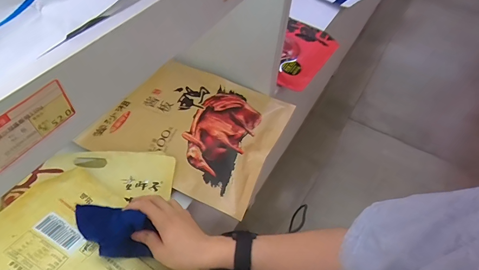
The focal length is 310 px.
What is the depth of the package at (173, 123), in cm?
69.2
